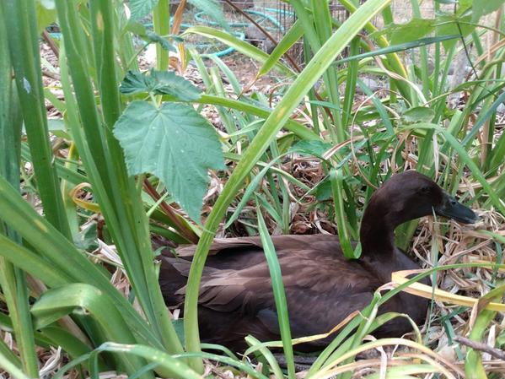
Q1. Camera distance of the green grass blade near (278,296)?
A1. 93.9 cm

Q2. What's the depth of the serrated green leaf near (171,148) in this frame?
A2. 78.4 cm

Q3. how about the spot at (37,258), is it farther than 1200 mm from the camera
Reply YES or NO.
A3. NO

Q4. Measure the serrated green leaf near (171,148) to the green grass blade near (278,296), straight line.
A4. 23.4 cm

